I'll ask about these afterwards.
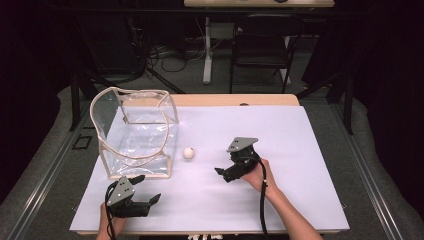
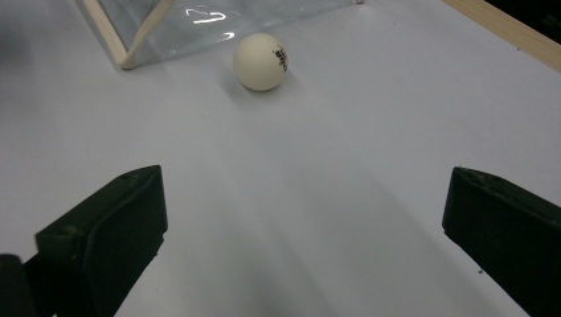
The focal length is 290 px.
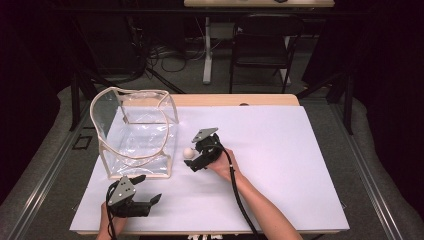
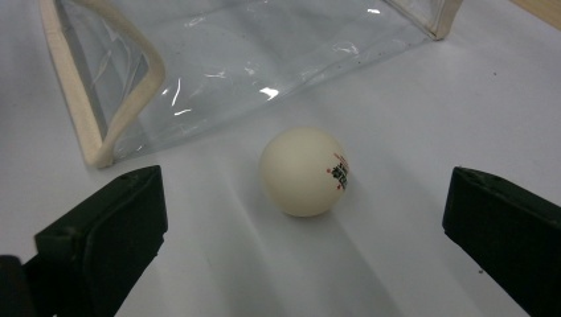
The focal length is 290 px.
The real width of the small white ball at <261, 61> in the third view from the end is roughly 3.8 cm.
